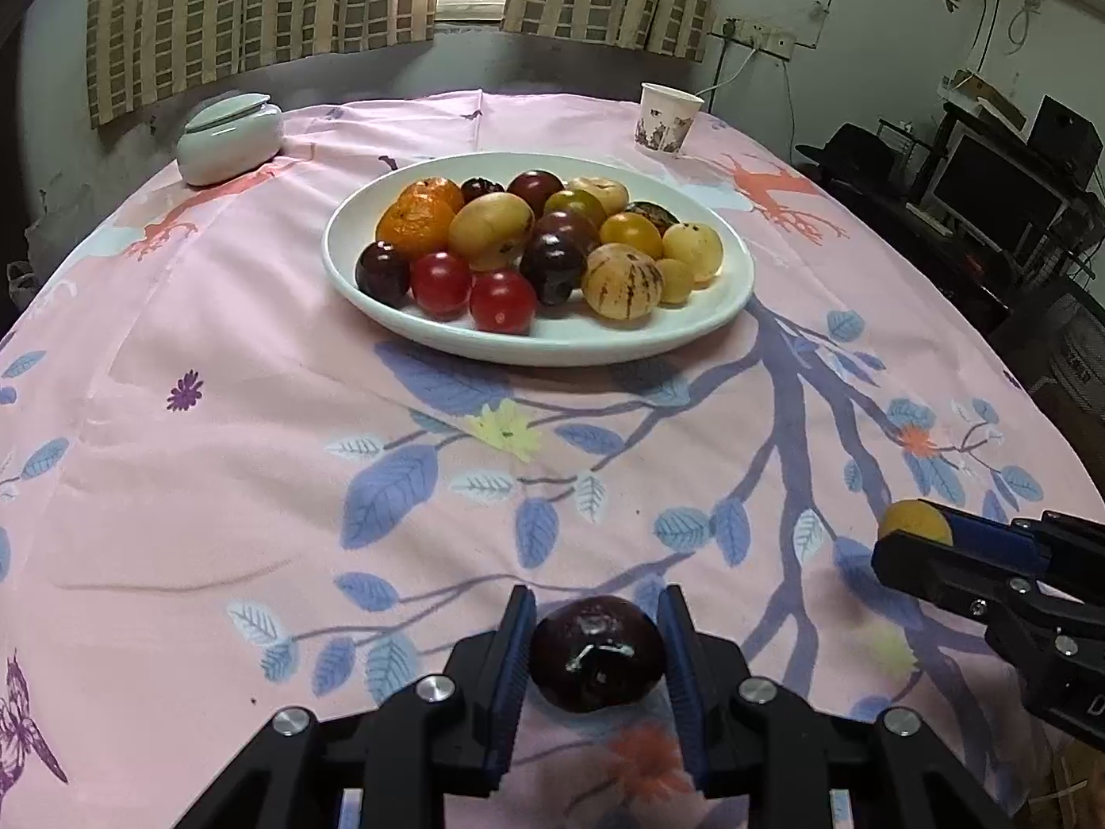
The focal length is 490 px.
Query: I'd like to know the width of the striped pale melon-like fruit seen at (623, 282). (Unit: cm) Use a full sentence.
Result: The width across the striped pale melon-like fruit seen at (623, 282) works out to 3.8 centimeters.
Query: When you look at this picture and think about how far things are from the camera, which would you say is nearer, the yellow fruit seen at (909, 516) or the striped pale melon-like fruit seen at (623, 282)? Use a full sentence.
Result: Of the striped pale melon-like fruit seen at (623, 282) and the yellow fruit seen at (909, 516), the one nearer the lens is the yellow fruit.
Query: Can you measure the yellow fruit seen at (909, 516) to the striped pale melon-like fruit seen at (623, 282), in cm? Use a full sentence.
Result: The segment joining the yellow fruit seen at (909, 516) and the striped pale melon-like fruit seen at (623, 282) has a length of 16.0 centimeters.
